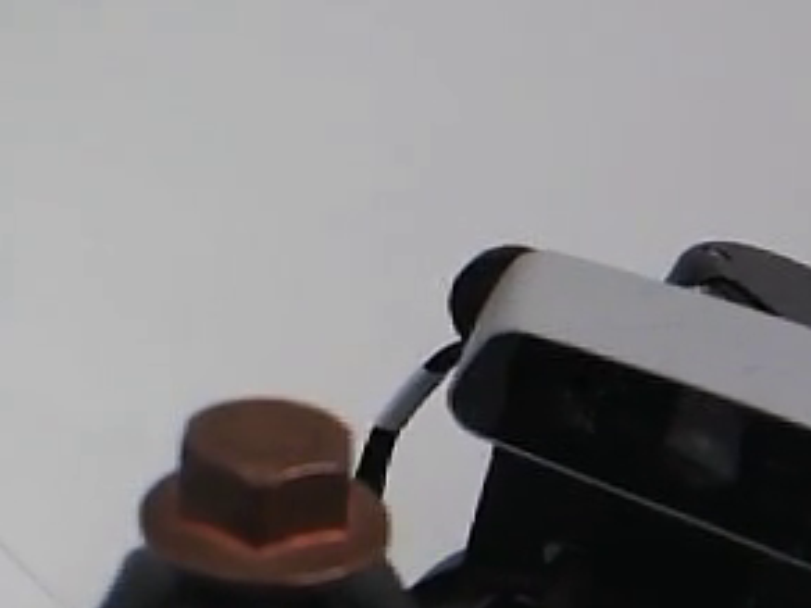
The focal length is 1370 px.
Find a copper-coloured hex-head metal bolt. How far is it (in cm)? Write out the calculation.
Location: (265, 503)
Edges: (151, 492), (370, 492)
Apparent span = 370 − 151 = 219 px
Real span ≈ 1.7 cm
Depth = focal length × real span / apparent span = 1370 × 1.7 / 219 = 10.6 cm
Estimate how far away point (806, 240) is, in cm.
61.1
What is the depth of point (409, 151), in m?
0.670
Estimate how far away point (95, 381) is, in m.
0.744
